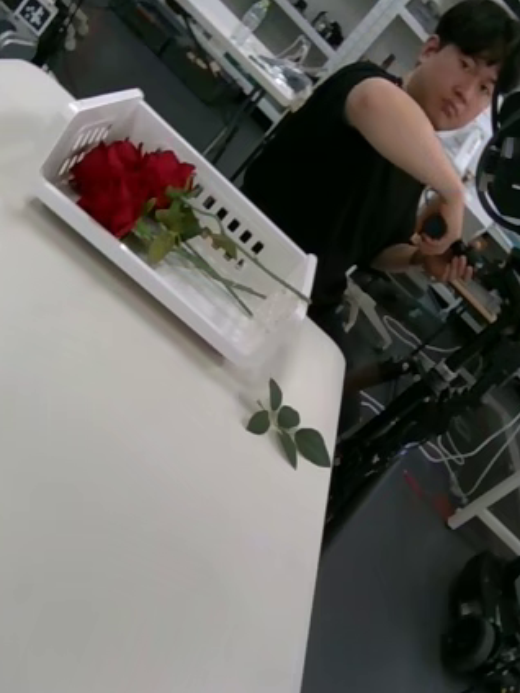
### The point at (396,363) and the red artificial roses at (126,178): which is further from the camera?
As for the point at (396,363) and the red artificial roses at (126,178), the farther away is the point at (396,363).

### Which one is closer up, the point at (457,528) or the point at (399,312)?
Of the two, the point at (457,528) and the point at (399,312), the one nearest the camera is the point at (457,528).

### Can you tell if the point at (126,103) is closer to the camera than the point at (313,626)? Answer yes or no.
yes

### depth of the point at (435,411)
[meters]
In this image, the depth of the point at (435,411) is roughly 1.14 m.

